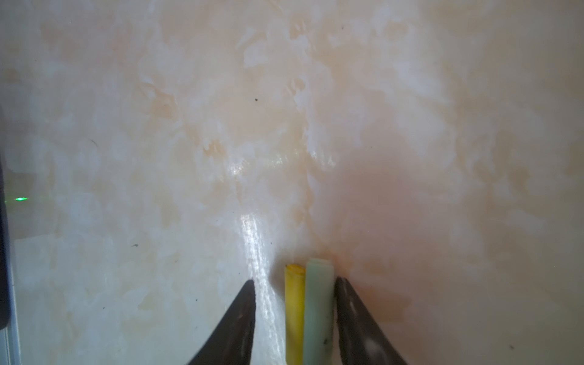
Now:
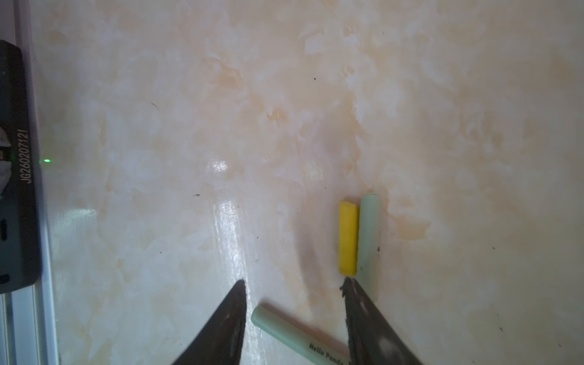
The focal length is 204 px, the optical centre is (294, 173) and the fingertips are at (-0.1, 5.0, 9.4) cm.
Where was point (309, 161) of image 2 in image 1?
[251, 207]
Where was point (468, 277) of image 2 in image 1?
out of view
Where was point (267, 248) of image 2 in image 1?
[206, 314]
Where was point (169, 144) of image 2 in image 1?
[108, 186]
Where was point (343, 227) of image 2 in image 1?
[288, 303]
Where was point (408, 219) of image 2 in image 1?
[378, 291]
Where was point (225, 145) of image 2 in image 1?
[160, 187]
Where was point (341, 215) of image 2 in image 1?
[286, 285]
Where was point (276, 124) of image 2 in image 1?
[213, 160]
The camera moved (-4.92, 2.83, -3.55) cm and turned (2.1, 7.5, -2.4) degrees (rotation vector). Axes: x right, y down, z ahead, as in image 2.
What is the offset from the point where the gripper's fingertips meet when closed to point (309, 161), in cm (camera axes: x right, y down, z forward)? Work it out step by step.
Match in image 1: (251, 207)
Lens distortion: small
Corrected for the turn = (251, 207) rotated by (-2.1, -7.5, 2.4) degrees = (220, 214)
Parallax in x = 220 − 309 = -89 px
Pixels from centre = 220 − 294 = -74 px
Depth = (focal length × move right − pixels from centre × move ahead) ÷ parallax = (204 × (-4.92) − (-74) × (-3.55)) ÷ (-89) = (-1003.68 − 262.7) ÷ (-89) = -1266.38 ÷ (-89) = 14.2 cm
Right of the camera = (x − centre x) × depth ÷ focal length = (309 − 294) × 14.2 ÷ 204 = 1.0 cm
Down from the camera = (y − centre y) × depth ÷ focal length = (161 − 173) × 14.2 ÷ 204 = -0.8 cm
From the fingertips = (right, down, depth) − fingertips = (1.0, -0.8, 14.2) − (-0.1, 5.0, 9.4) = (1.1, -5.8, 4.8) cm
Between the fingers? no
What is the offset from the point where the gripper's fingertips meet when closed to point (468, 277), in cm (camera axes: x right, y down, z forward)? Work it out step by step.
Match in image 1: out of view, so can't triangulate
Estimated depth ≈ 12.5 cm
Right of the camera ≈ 10.7 cm
Down from the camera ≈ 6.0 cm
From the fingertips = (right, down, depth) − fingertips = (10.7, 6.0, 12.5) − (-0.1, 5.0, 9.4) = (10.8, 1.0, 3.1) cm
Between the fingers? no
